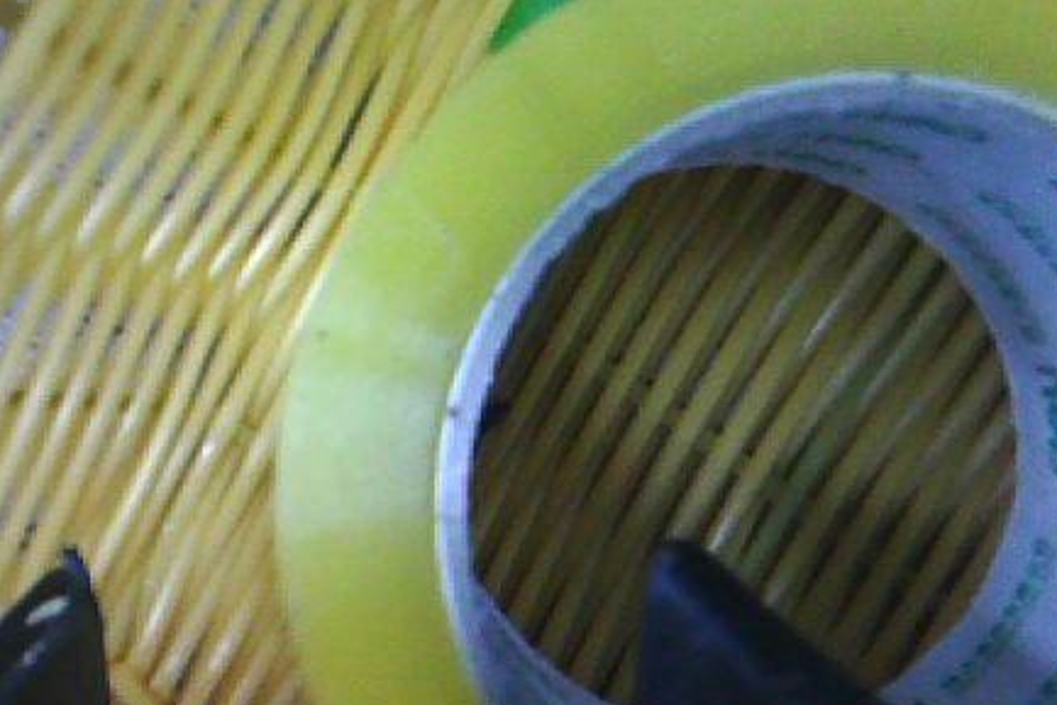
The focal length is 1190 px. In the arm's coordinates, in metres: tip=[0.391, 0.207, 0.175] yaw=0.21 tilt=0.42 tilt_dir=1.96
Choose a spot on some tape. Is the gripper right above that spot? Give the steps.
Tape: pixel (931, 67)
Where the gripper would land: (365, 647)
Error right in the picture ~ 0.056 m
Error up in the picture ~ 0.055 m
Picture right, in the arm's axes = (cos(yaw), sin(yaw)) = (cos(0.21), sin(0.21)) = (0.978, 0.208)
Picture up, in the arm's axes = (-sin(yaw), cos(yaw)) = (-0.208, 0.978)
Move = error right * picture right + error up * picture up = 0.056 * (0.978, 0.208) + 0.055 * (-0.208, 0.978) = (0.043, 0.065) m
Goal = tip + move = (0.391, 0.207) + (0.043, 0.065) = (0.434, 0.272) m
Distance to move = sqrt(0.043**2 + 0.065**2) = 0.078 m
Lined up (within 0.02 m)? 0.078 >= 0.02, so no
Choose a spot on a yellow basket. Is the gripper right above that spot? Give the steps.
Yellow basket: pixel (42, 372)
Where the gripper would land: (365, 647)
Error right in the picture ~ -0.041 m
Error up in the picture ~ 0.029 m
Picture right, in the arm's axes = (cos(yaw), sin(yaw)) = (cos(0.21), sin(0.21)) = (0.978, 0.208)
Picture up, in the arm's axes = (-sin(yaw), cos(yaw)) = (-0.208, 0.978)
Move = error right * picture right + error up * picture up = -0.041 * (0.978, 0.208) + 0.029 * (-0.208, 0.978) = (-0.046, 0.020) m
Goal = tip + move = (0.391, 0.207) + (-0.046, 0.020) = (0.345, 0.227) m
Distance to move = sqrt((-0.046)**2 + 0.020**2) = 0.050 m
Lined up (within 0.02 m)? 0.050 >= 0.02, so no
